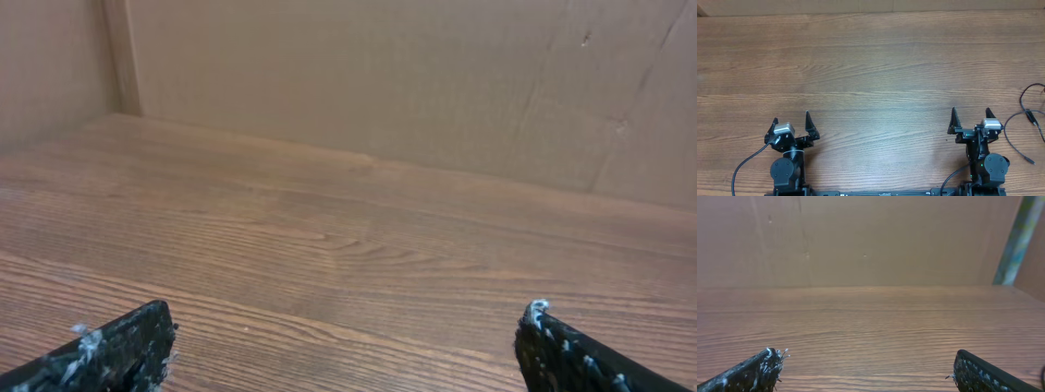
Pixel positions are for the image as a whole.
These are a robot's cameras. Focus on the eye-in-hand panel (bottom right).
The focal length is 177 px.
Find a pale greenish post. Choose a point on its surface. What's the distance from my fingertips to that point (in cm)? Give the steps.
Where the fingertips would meet: at (869, 358), depth ≈ 9.5 cm
Pale greenish post: at (1018, 240), depth ≈ 59.0 cm
Ahead = object depth - fingertip depth = 59.0 - 9.5 = 49.5 cm
Right of the fingertips ≈ 50.2 cm
Down from the fingertips ≈ -21.3 cm
Straight-line distance = √(ahead² + right² + down²) = √(49.5² + 50.2² + (-21.3)²) = 73.6 cm
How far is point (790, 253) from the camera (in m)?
0.586
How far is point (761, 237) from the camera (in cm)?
56.3
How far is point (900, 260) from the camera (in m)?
0.608
